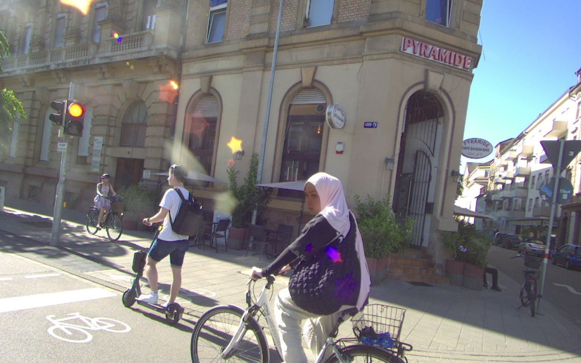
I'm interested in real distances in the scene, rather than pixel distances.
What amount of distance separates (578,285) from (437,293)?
33.6 feet

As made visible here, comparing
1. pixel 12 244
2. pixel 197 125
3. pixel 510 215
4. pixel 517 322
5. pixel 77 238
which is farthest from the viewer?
pixel 510 215

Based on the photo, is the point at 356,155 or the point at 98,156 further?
the point at 98,156

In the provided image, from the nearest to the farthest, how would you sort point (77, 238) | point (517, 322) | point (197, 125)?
point (517, 322) → point (77, 238) → point (197, 125)

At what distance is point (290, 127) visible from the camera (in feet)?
39.5

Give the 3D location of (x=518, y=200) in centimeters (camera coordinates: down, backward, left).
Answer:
(271, -5434, -3199)

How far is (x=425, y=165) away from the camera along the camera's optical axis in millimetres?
11314

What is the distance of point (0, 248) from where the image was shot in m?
7.29

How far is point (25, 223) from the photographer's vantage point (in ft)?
36.5

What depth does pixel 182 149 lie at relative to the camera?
13.6 metres

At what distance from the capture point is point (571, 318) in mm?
8702

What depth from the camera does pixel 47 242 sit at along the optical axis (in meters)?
8.56

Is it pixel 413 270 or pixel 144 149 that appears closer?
pixel 413 270

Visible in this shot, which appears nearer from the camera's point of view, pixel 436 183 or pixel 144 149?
pixel 436 183

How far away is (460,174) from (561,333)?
4.67 metres

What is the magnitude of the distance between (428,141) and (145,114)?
1083cm

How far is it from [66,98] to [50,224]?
8.26m

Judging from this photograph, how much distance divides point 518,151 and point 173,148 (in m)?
51.8

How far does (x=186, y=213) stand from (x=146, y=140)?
11.0 metres

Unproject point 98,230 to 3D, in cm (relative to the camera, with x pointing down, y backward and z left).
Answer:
(132, -1017, 543)

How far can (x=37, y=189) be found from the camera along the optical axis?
1836 cm

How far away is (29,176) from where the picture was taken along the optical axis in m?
18.8

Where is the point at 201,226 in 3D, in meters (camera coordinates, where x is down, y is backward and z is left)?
(0.55, -4.66, 1.14)
